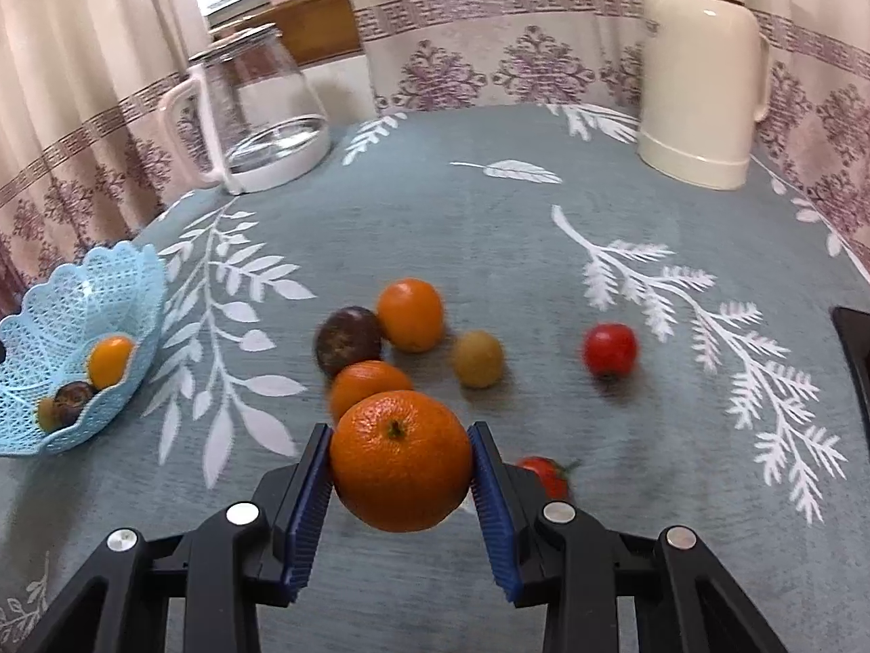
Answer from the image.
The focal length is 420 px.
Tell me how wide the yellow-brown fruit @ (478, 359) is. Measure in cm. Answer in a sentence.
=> The yellow-brown fruit @ (478, 359) measures 2.6 cm across.
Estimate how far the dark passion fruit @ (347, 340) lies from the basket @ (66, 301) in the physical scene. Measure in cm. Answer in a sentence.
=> The distance from the basket to the dark passion fruit @ (347, 340) is 30.5 cm.
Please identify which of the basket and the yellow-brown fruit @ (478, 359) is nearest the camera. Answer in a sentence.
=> The nearer to the camera, of the basket and the yellow-brown fruit @ (478, 359), is the yellow-brown fruit.
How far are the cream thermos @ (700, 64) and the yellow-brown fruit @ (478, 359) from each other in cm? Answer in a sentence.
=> Measured in 3D, the distance from the cream thermos to the yellow-brown fruit @ (478, 359) is 32.3 cm.
